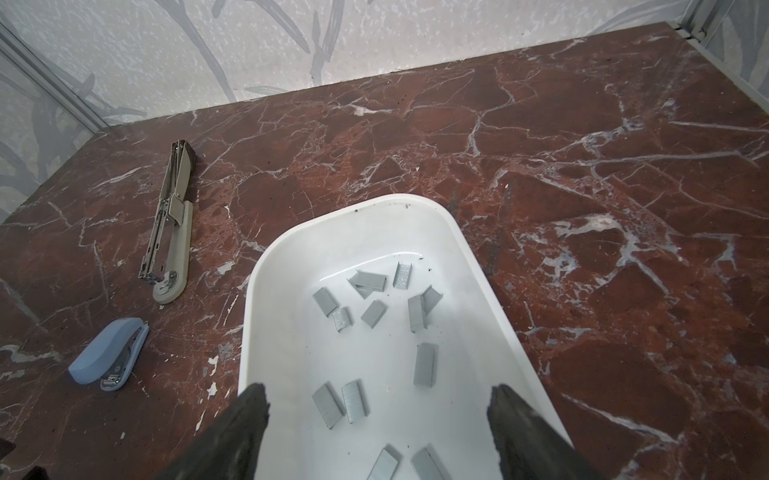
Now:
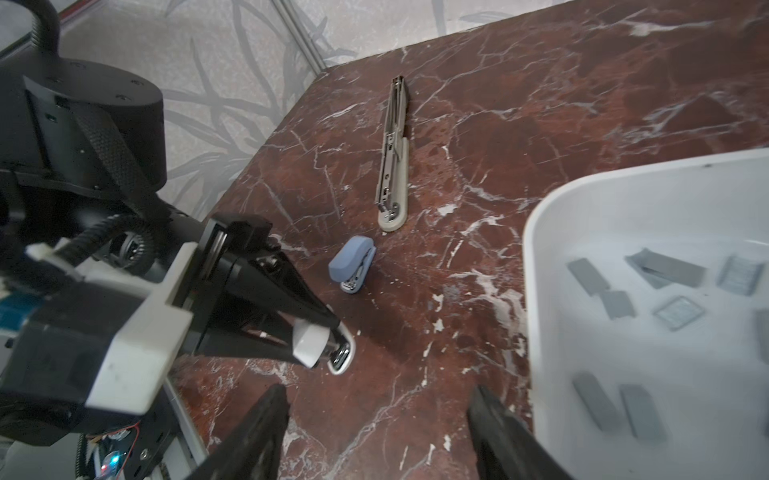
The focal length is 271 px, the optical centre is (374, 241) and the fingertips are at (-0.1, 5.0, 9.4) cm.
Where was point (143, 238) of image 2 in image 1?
out of view
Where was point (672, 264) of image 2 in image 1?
[370, 278]
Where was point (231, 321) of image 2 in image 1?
out of view
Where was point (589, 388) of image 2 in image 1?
[322, 396]
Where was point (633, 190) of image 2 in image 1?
[327, 232]
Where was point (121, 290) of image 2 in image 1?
out of view
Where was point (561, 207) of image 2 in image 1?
[282, 253]
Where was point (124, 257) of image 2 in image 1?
out of view
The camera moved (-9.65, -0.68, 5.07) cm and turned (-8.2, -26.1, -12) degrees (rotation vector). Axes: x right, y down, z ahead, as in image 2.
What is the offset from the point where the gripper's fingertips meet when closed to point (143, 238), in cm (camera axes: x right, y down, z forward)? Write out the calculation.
Same point in image 1: out of view, so can't triangulate
Depth ~ 17.8 cm
Right of the camera = (x - centre x) * depth / focal length = (143 - 374) * 17.8 / 271 = -15.2 cm
Down from the camera = (y - centre y) * depth / focal length = (238 - 241) * 17.8 / 271 = -0.2 cm
From the fingertips = (right, down, depth) - fingertips = (-15.2, -0.2, 17.8) - (-0.1, 5.0, 9.4) = (-15.1, -5.2, 8.4) cm
Would closing now pinch that exact spot? no
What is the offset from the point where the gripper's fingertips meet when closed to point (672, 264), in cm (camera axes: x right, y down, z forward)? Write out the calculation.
Same point in image 1: (370, 278)
Lens distortion: small
Corrected for the turn = (370, 278) rotated by (8.2, 26.1, 12) degrees = (496, 252)
Parallax in x = 496 - 672 = -176 px
Pixels from centre = 496 - 374 = 122 px
Depth = (focal length * move right - pixels from centre * move ahead) / parallax = (271 * (-9.65) - 122 * 5.07) / (-176) = (-2615.15 - 618.54) / (-176) = -3233.69 / (-176) = 18.4 cm
Right of the camera ~ 20.3 cm
Down from the camera ~ 1.4 cm
From the fingertips = (right, down, depth) - fingertips = (20.3, 1.4, 18.4) - (-0.1, 5.0, 9.4) = (20.4, -3.6, 9.0) cm
Would closing now pinch that exact spot? no
